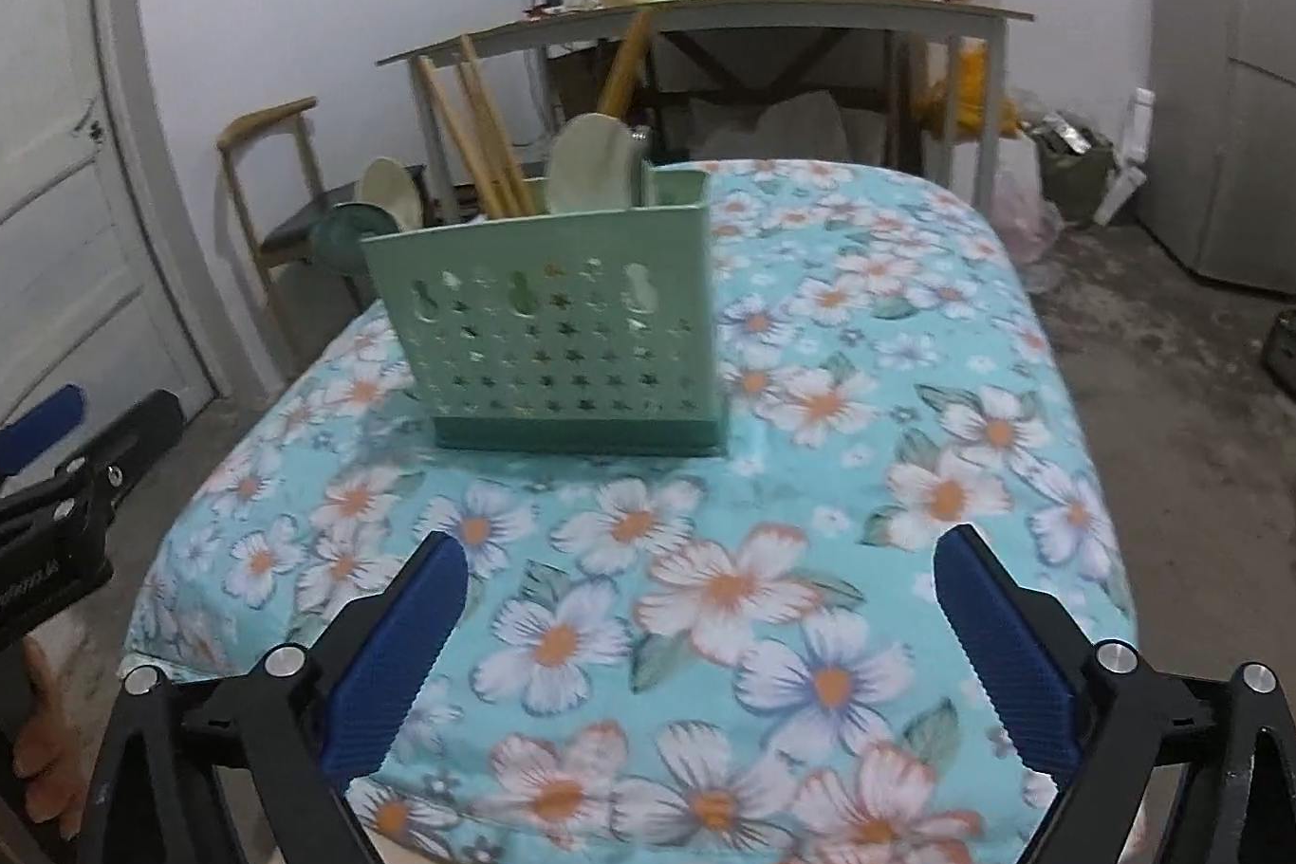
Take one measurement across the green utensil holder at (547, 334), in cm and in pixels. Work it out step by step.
Real size ≈ 15.3 cm
Opposite edges: (533, 182), (553, 451)
Size in the image = √((553 - 533)² + (451 - 182)²) = 270 px
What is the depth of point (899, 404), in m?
0.323
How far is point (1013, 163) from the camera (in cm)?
143.2
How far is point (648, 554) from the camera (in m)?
0.262
